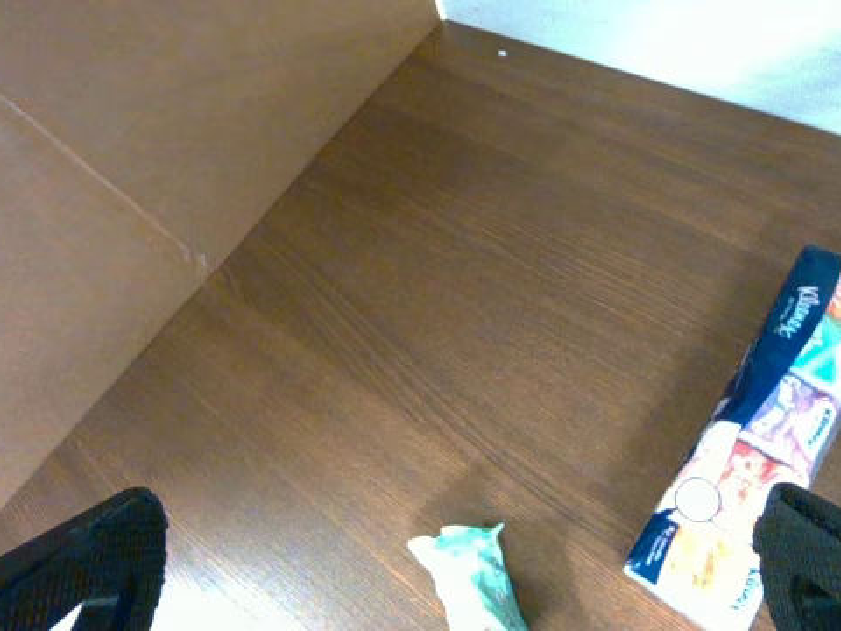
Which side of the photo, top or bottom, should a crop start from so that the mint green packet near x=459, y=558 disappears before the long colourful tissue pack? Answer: bottom
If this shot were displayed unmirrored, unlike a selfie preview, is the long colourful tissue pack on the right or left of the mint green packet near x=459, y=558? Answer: right
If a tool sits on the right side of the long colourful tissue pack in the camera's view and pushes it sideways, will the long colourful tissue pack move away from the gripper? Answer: no
